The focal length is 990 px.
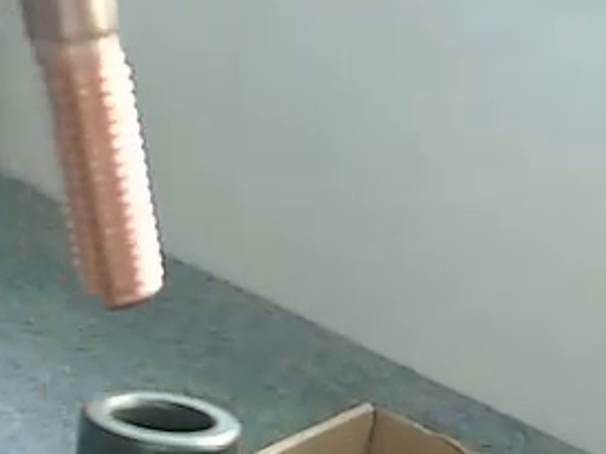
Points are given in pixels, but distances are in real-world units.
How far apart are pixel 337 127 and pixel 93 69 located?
47.1 cm

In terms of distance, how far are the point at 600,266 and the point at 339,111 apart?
0.165 metres

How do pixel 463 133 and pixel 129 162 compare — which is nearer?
pixel 129 162

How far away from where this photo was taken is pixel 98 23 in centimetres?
10.0

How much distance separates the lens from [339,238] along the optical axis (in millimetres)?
579

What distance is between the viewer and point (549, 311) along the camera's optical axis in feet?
1.663

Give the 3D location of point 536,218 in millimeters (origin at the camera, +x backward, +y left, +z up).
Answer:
(-505, -113, 3)

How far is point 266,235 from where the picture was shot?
612 mm

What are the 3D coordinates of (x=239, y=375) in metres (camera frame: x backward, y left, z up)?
(-0.516, 0.032, -0.077)

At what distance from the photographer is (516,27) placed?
49.8 cm

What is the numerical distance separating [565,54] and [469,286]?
123mm

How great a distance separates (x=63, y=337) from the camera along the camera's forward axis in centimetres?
52.2

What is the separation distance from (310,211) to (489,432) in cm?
16.6

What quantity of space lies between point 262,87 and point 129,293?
495mm

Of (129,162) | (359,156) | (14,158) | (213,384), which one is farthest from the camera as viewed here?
(14,158)

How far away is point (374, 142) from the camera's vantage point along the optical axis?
0.556 m

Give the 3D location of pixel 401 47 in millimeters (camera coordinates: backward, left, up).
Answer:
(-538, -50, 92)

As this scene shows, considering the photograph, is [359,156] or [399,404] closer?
[399,404]

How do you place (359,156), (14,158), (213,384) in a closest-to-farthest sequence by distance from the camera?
(213,384), (359,156), (14,158)

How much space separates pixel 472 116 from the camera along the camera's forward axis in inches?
20.39

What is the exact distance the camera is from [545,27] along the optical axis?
0.490 m

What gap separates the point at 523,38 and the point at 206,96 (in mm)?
208
